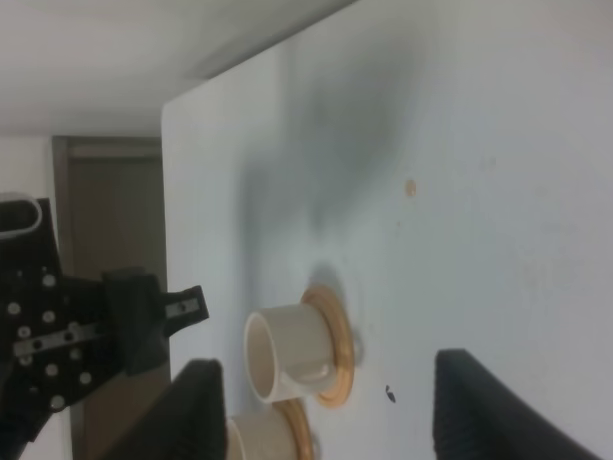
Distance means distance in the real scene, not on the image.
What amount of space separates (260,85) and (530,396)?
33.2 cm

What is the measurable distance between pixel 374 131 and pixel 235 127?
23.0 cm

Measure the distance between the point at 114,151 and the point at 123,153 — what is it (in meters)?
0.014

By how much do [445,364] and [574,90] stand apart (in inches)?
5.64

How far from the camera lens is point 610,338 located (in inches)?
8.03

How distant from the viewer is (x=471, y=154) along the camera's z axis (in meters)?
0.262

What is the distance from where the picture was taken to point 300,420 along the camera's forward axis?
0.417 m

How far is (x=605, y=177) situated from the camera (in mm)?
203

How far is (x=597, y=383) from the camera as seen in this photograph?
209 mm

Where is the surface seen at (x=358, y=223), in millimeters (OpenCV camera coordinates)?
(30, -4, 353)

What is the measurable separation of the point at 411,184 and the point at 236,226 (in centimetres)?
26.6

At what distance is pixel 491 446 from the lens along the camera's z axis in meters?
0.087

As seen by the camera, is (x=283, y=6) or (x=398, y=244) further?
(x=283, y=6)

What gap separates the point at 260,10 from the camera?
1.351 ft

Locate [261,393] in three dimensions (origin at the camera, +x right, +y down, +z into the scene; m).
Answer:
(-0.027, 0.098, 0.363)

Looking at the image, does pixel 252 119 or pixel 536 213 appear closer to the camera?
pixel 536 213

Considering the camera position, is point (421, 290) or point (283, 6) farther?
point (283, 6)

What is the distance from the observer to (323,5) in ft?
1.314

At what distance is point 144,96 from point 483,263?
1.613 feet

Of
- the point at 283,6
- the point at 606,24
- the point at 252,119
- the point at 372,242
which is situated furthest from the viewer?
the point at 252,119

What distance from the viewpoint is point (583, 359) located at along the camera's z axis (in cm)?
21.4

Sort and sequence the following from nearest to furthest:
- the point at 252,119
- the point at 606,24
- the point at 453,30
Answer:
1. the point at 606,24
2. the point at 453,30
3. the point at 252,119

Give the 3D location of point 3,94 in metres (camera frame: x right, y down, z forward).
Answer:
(-0.322, -0.144, 0.645)
